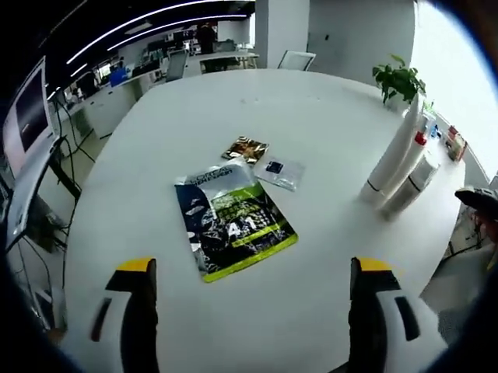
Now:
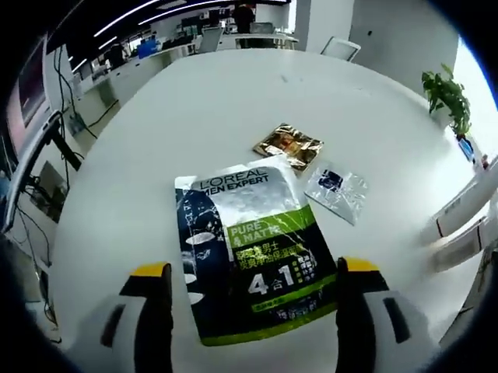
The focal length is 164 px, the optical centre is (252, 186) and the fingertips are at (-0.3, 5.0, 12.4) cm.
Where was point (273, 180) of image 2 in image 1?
[236, 172]
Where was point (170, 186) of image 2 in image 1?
[169, 185]
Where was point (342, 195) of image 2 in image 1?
[283, 175]
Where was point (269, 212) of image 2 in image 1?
[235, 189]
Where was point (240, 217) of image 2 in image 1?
[218, 194]
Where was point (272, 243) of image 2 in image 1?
[238, 205]
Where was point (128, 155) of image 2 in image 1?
[129, 169]
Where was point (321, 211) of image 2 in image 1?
[269, 186]
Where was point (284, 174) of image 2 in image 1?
[243, 168]
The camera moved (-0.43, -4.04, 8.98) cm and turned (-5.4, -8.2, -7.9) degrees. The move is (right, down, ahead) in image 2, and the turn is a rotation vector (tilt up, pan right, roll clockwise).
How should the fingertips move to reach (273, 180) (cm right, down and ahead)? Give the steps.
In image 1: (236, 172)
Lens distortion: small
Without the rotation = (236, 172) rotated by (5.4, 8.2, 7.9) degrees = (263, 156)
Shift in y = 156 - 180 = -24 px
Pixels from centre = 156 - 186 = -30 px
Depth = (focal length * move down - pixels from centre * move ahead) / shift = (164 * (-4.04) - (-30) * 8.98) / (-24) = (-662.56 - (-269.4)) / (-24) = -393.16 / (-24) = 16.4 cm
Right of the camera = (x - centre x) * depth / focal length = (273 - 252) * 16.4 / 164 = 2.1 cm
Down from the camera = (y - centre y) * depth / focal length = (180 - 186) * 16.4 / 164 = -0.6 cm
Offset = (right, down, depth) - fingertips = (2.1, -0.6, 16.4) - (-0.3, 5.0, 12.4) = (2.4, -5.6, 4.0) cm
Would closing now pinch that exact spot? no
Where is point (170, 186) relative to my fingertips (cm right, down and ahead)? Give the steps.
In image 1: (169, 185)
Lens distortion: too large to triangulate
Depth: about 16.1 cm
Right of the camera: about -8.7 cm
Down from the camera: about 0.0 cm
Offset = (right, down, depth) - fingertips = (-8.7, 0.0, 16.1) - (-0.3, 5.0, 12.4) = (-8.4, -5.0, 3.7) cm
Would closing now pinch that exact spot? no
